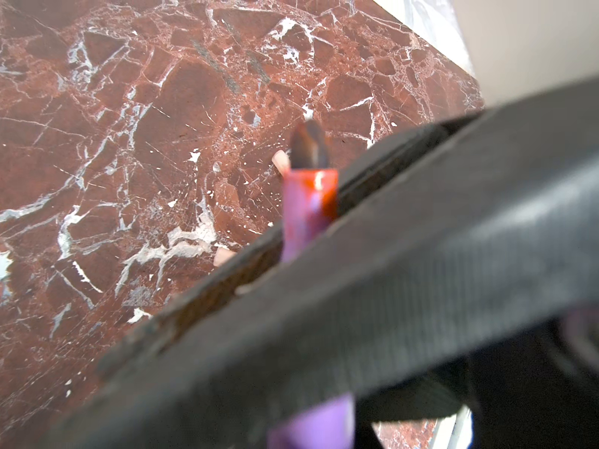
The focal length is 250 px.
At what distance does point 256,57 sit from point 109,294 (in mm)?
285

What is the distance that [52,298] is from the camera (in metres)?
0.191

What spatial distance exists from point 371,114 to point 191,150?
0.219 m

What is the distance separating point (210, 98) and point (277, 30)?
148mm

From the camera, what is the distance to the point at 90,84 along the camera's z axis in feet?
0.847

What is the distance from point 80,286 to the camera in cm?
19.7

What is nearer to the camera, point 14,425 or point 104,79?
point 14,425

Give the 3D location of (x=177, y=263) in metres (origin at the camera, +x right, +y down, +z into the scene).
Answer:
(-0.100, 0.030, 0.214)

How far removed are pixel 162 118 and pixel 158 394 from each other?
28.9cm

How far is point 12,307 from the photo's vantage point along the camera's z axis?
185mm

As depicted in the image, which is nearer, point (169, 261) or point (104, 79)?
point (169, 261)

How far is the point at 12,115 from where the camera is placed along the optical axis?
0.764 ft

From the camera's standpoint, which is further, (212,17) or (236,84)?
(212,17)

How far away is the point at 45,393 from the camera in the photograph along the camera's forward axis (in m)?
0.172

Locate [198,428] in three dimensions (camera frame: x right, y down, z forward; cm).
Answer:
(-1.0, 1.8, 2.5)

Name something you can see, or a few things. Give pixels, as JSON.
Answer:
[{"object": "purple pen", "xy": [305, 209]}]

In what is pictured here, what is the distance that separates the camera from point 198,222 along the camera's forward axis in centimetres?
22.9

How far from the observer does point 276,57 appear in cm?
32.2
